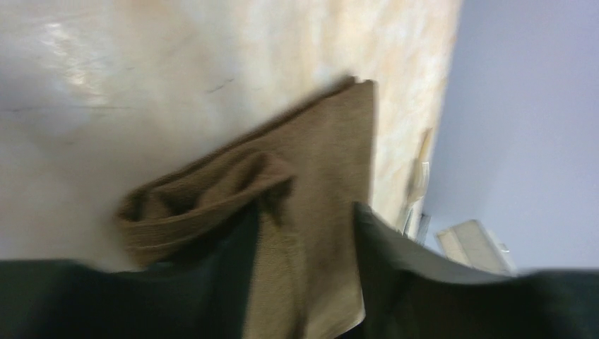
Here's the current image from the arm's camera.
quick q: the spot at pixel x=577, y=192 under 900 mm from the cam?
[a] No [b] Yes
b
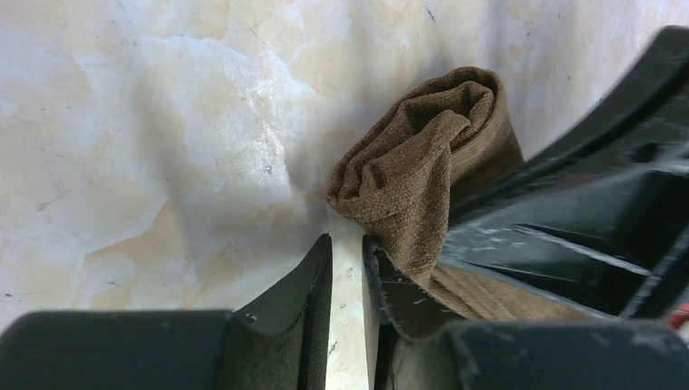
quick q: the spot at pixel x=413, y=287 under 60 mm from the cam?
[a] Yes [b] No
b
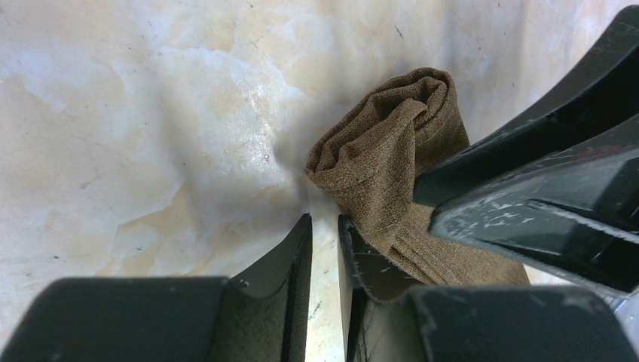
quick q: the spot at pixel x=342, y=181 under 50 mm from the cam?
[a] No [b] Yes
a
